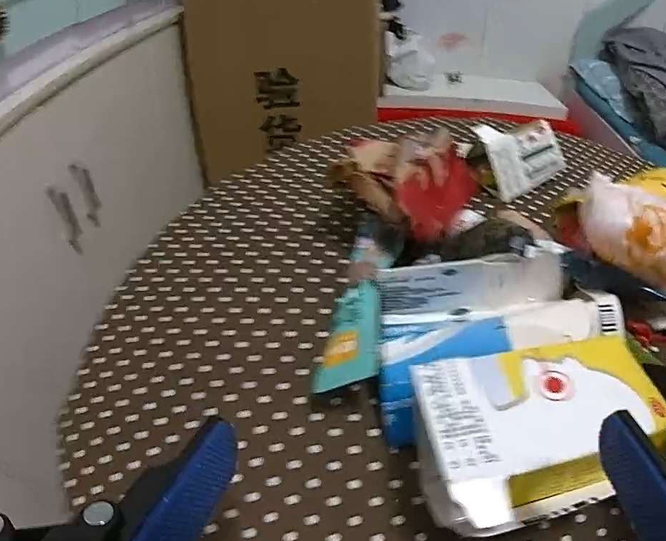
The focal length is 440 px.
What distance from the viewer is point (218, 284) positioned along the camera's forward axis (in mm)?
266

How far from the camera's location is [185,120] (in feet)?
3.300

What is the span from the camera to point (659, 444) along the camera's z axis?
4.88 inches

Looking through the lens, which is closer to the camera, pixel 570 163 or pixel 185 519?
pixel 185 519

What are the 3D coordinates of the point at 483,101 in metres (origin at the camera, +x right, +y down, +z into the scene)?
(0.484, -0.577, 1.349)

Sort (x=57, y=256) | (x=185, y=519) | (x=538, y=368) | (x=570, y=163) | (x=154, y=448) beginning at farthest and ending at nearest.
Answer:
(x=57, y=256), (x=570, y=163), (x=154, y=448), (x=538, y=368), (x=185, y=519)

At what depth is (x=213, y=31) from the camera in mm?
881

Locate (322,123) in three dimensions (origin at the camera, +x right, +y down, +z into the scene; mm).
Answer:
(-35, -357, 1043)

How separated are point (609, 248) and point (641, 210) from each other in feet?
0.080

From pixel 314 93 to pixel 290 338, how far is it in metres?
0.879

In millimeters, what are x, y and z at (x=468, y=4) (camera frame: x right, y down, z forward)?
(458, -1007, 1382)

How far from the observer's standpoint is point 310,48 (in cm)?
90.9

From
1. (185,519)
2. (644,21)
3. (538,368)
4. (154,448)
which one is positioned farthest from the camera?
(644,21)

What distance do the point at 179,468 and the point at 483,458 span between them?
91 mm

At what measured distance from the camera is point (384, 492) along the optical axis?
0.543 feet

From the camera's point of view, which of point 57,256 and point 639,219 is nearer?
point 639,219

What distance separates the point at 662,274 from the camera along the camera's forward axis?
6.76 inches

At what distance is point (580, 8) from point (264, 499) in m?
1.861

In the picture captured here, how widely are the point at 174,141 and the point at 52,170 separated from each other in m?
0.444

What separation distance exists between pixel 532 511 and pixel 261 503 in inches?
4.26

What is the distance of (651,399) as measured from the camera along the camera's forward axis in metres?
0.131

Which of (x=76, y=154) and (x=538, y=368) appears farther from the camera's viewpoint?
(x=76, y=154)

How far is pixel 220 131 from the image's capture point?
41.69 inches
